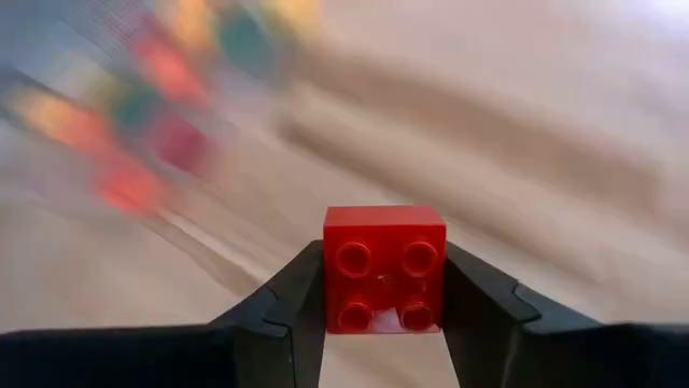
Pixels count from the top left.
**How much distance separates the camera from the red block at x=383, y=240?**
8.6 centimeters or so.

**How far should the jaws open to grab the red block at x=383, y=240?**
My estimate is 3.0 centimeters.

